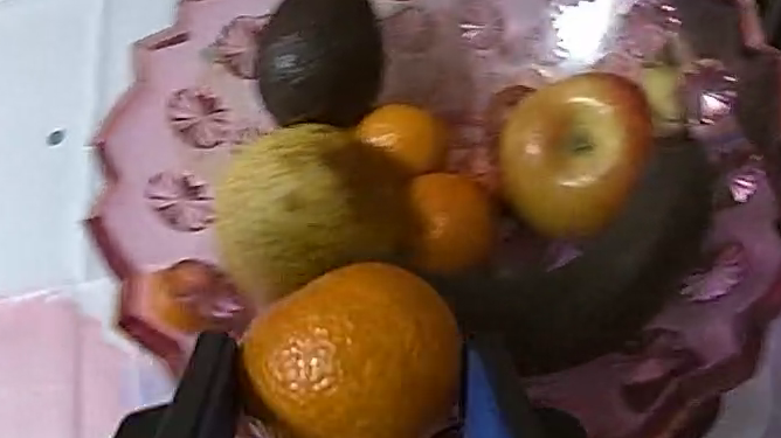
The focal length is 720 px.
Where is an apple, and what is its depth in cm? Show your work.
Location: (574, 155)
Edge pixels: (532, 228), (609, 75)
Apparent size = sqrt((609 - 532)^2 + (228 - 75)^2) = 171 px
Actual size ≈ 6.3 cm
Distance = focal length * actual size / apparent size = 720 * 6.3 / 171 = 26.5 cm
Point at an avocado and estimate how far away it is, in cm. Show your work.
Location: (319, 58)
Edge pixels: (254, 47), (384, 47)
Apparent size = 384 - 254 = 130 px
Actual size ≈ 5.4 cm
Distance = focal length * actual size / apparent size = 720 * 5.4 / 130 = 29.9 cm
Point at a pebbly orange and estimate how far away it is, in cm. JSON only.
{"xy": [352, 360], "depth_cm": 11.0}
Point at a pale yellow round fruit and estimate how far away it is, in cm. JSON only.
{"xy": [299, 220], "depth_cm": 22.9}
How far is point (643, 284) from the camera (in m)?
0.22
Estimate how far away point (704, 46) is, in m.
0.27
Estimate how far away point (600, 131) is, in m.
0.24
